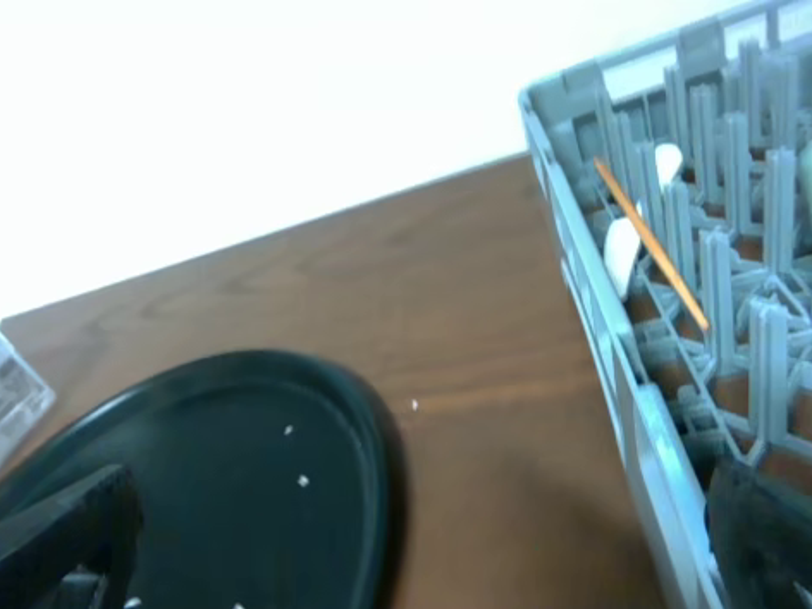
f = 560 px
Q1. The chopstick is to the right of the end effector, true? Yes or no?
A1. yes

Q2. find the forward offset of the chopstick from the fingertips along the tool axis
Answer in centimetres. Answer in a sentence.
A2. That'd be 31.5cm.

